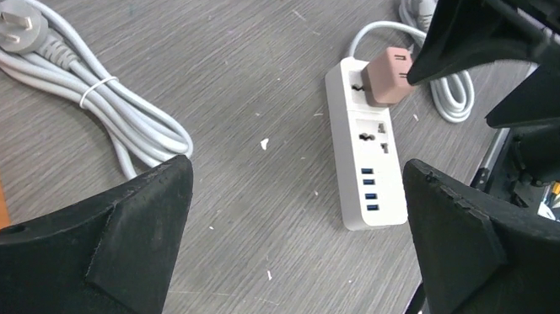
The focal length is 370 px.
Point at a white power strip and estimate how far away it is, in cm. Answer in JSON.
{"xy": [373, 203], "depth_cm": 30.5}
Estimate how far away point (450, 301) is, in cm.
10.0
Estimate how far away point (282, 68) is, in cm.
35.4
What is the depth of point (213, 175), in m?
0.288
